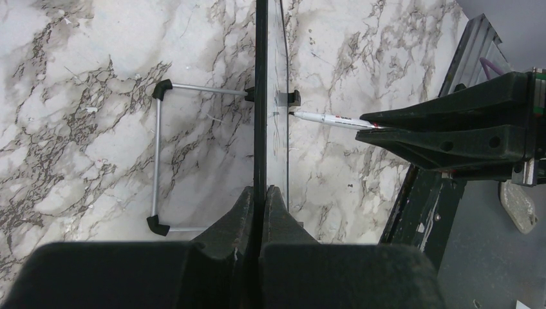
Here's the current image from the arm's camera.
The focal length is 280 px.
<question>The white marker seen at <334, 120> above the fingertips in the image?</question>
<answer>yes</answer>
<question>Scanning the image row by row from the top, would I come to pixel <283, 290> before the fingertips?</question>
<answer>no</answer>
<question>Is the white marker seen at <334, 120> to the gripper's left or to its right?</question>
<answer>right</answer>
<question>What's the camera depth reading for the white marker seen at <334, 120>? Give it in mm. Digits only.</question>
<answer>260</answer>
